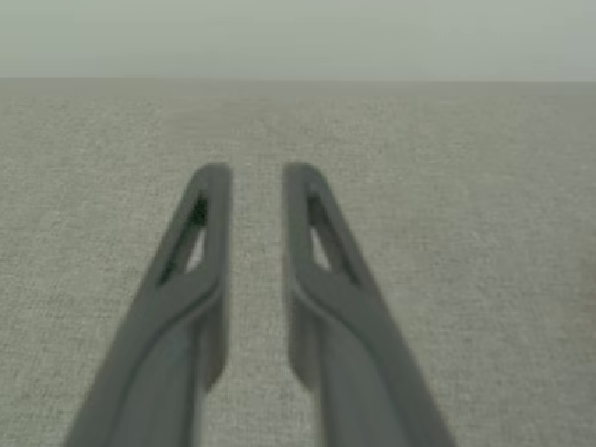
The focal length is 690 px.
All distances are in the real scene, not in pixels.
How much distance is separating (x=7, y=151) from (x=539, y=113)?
1.137ft

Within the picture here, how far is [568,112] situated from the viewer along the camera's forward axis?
0.465m

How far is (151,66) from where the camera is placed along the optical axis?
2.256ft

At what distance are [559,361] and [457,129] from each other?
0.187 metres

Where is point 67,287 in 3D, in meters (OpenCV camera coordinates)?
(-0.108, 0.029, 0.316)

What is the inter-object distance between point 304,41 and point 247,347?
44.3cm

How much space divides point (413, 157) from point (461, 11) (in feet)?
0.984

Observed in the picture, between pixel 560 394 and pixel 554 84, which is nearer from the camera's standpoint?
pixel 560 394

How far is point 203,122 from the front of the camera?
0.443m

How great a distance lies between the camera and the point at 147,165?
1.305 feet

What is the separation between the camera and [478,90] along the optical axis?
1.610 ft

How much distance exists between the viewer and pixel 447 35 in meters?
0.659

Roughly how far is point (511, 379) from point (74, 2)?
21.84 inches

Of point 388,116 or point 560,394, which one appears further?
point 388,116

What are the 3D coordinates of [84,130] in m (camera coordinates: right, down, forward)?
(-0.140, -0.061, 0.433)

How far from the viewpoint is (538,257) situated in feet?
1.114

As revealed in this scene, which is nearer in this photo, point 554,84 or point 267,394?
point 267,394

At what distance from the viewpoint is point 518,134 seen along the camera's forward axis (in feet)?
1.427

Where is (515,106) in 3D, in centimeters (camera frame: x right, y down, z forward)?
(14.8, -8.1, 47.0)

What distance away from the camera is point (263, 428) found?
265 mm

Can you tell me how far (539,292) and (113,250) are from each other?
202 millimetres
